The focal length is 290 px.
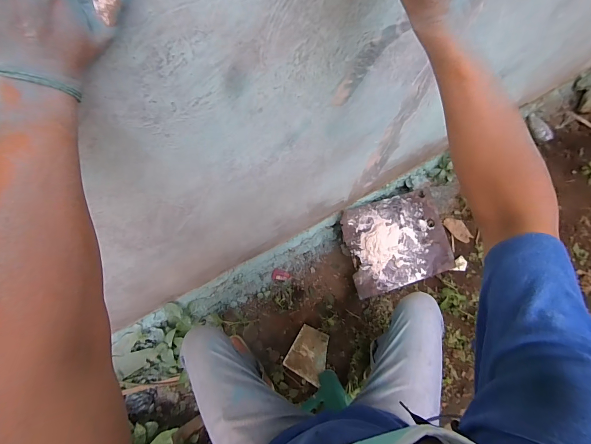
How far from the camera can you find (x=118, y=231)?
0.571 m

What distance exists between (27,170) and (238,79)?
276 millimetres

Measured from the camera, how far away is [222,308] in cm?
119.8

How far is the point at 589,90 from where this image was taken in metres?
1.399

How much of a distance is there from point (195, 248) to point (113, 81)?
1.756ft

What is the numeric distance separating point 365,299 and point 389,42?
0.920 m

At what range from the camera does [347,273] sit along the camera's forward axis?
1.231 m

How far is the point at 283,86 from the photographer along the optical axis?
1.526 ft

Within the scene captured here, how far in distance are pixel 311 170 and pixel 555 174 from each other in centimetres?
127.2

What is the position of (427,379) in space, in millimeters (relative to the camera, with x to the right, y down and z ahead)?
(280, 334, 621)

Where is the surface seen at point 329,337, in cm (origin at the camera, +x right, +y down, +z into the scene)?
(13.2, 44.8, 113.7)

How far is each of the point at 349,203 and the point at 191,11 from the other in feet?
3.110

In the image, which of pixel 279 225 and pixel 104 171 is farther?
pixel 279 225

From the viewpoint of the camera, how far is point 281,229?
1.064 m

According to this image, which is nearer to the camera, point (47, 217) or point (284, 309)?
point (47, 217)

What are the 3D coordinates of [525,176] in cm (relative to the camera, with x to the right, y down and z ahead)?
(23.6, -4.7, 30.0)

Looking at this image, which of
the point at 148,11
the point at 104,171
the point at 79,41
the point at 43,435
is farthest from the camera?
the point at 104,171

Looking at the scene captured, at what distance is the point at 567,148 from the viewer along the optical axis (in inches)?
53.62

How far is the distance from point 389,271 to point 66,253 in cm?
110.4

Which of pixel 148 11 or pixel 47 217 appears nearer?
pixel 47 217

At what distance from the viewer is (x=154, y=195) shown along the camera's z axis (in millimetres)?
535

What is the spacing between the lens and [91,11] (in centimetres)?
25.3

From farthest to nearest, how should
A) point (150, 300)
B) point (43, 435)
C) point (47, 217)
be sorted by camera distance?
point (150, 300) > point (47, 217) > point (43, 435)
